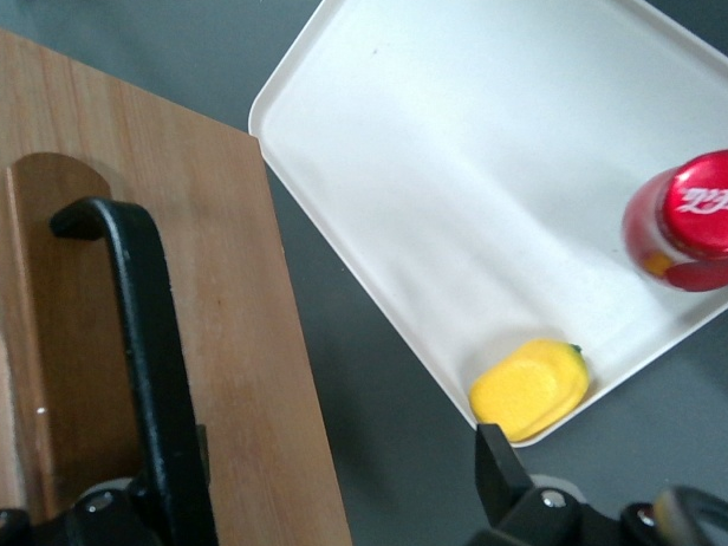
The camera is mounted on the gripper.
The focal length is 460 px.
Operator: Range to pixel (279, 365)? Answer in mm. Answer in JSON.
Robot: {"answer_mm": 196}
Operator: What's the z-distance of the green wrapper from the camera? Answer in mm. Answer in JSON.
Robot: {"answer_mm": null}
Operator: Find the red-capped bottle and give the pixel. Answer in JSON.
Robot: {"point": [697, 221]}
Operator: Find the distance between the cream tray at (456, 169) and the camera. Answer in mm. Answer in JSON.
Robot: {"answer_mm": 347}
